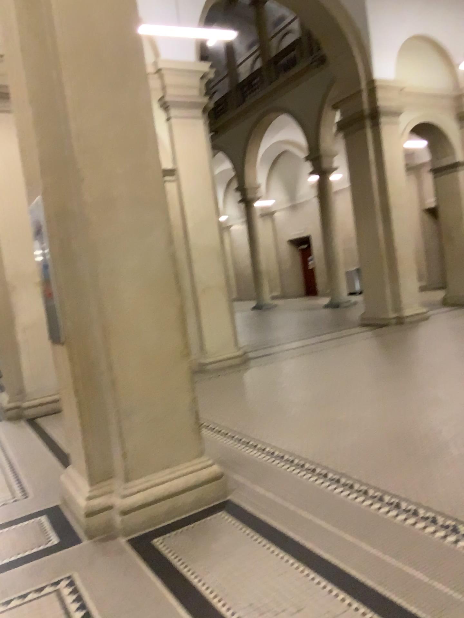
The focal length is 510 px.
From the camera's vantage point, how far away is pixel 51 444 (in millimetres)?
4891

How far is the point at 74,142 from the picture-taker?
3021 mm

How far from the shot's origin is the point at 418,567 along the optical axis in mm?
2287

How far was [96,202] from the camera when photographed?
3082 mm

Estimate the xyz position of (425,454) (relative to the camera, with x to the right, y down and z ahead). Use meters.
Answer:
(1.36, 1.06, 3.55)

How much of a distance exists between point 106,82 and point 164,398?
200cm

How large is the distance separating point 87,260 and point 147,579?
5.95 ft

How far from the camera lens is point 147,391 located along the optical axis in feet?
10.5

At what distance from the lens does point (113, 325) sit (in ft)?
10.2

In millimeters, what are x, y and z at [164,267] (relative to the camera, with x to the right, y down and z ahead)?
(-431, -222, 3285)

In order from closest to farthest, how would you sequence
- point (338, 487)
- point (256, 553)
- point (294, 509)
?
1. point (256, 553)
2. point (294, 509)
3. point (338, 487)

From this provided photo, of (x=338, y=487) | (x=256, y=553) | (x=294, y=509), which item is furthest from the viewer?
(x=338, y=487)

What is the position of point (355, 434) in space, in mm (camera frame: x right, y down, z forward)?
(993, 1058, 4051)

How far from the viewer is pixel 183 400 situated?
3.33 metres

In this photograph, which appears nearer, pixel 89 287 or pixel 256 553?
pixel 256 553

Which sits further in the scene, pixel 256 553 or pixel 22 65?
pixel 22 65

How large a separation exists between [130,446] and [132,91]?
2.23 metres

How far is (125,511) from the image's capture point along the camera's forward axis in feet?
10.1

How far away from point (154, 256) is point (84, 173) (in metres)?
0.65

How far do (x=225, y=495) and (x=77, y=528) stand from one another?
0.93 metres

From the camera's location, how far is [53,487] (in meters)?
3.93

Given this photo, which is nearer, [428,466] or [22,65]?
[22,65]

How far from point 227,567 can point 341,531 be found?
633 mm
